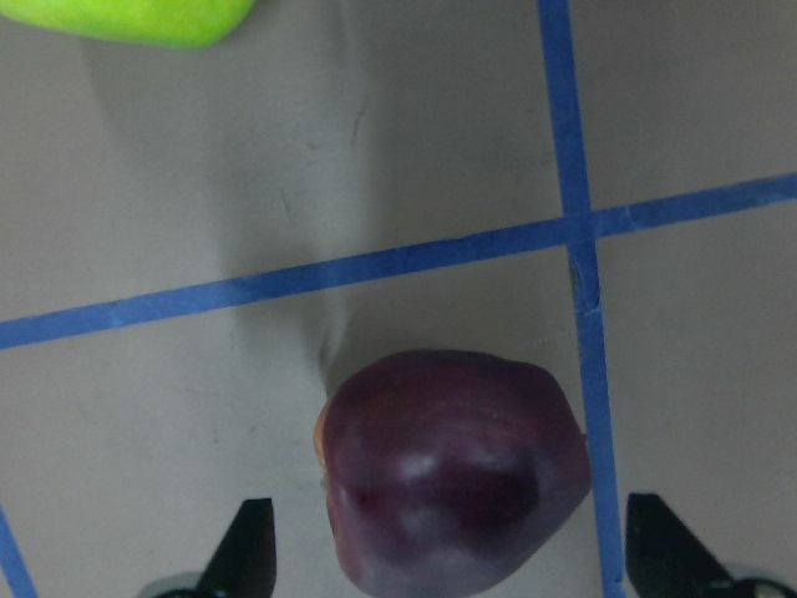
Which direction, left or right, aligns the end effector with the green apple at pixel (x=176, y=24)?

Left

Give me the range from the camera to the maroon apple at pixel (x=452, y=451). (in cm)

15.8 centimeters

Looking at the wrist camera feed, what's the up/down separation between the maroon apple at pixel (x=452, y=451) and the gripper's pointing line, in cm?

Up: 1.6 centimeters

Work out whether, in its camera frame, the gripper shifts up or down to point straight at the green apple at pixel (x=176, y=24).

Up

